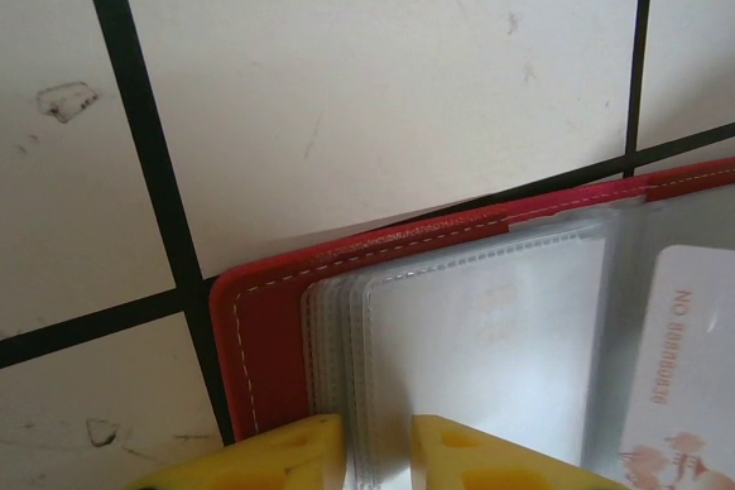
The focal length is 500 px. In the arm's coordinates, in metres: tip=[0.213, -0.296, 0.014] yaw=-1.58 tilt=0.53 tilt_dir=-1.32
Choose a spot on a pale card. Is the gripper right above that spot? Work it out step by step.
Pale card: at (702, 366)
Spot straight below the gripper: (373, 437)
Offset right in the picture ≈ 0.059 m
Offset up in the picture ≈ 0.011 m
Picture right, in the arm's axes = (cos(yaw), sin(yaw)) = (cos(-1.58), sin(-1.58)) = (-0.009, -1.000)
Picture up, in the arm's axes = (-sin(yaw), cos(yaw)) = (1.000, -0.009)
Move = offset right × picture right + offset up × picture up = 0.059 × (-0.009, -1.000) + 0.011 × (1.000, -0.009) = (0.010, -0.059) m
Target = tip + move = (0.213, -0.296) + (0.010, -0.059) = (0.223, -0.355) m
Distance to move = √(0.010² + (-0.059)²) = 0.060 m
Lined up (within 0.02 m)? 0.060 ≥ 0.02, so no
